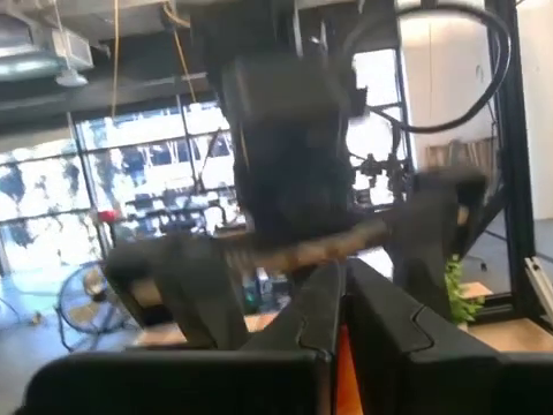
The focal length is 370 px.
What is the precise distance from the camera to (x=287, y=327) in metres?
0.065

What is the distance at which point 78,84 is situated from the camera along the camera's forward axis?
426.8 centimetres

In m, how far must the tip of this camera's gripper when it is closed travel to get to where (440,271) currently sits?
0.070

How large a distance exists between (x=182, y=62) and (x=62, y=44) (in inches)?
45.65

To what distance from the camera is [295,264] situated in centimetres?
17.6

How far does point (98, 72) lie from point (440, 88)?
12.247 feet

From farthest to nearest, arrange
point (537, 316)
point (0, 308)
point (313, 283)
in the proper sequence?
point (0, 308) > point (537, 316) > point (313, 283)

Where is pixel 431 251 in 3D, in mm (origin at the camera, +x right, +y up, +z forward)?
(68, -20, 158)

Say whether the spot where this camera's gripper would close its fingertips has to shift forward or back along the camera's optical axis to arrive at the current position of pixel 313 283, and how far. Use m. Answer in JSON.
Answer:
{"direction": "back", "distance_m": 0.022}

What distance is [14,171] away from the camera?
4293mm

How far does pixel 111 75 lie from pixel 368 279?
188.81 inches

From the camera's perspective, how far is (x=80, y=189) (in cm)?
426.6

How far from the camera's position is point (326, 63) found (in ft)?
0.517

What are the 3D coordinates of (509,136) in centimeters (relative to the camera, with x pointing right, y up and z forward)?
(36.8, 11.2, 55.4)

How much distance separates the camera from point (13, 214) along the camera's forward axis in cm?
430.2

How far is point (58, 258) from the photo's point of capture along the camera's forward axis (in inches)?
168.77

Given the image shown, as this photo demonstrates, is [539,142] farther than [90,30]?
No

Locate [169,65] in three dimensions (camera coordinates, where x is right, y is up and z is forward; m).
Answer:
(-1.157, 1.562, 4.229)

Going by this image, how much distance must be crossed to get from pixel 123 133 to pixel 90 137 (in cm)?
36.7

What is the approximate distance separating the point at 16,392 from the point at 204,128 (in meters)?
2.775

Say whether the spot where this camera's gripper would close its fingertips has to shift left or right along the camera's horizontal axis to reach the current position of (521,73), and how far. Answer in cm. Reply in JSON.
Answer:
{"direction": "right", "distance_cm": 36.1}

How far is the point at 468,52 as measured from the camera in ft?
12.475

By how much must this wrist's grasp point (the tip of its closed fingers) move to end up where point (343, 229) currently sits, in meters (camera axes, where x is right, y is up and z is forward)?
(0.012, 0.009, 0.072)

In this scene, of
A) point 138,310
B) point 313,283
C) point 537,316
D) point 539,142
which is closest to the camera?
point 313,283

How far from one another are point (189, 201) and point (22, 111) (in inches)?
79.82

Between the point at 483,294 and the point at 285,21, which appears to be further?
the point at 483,294
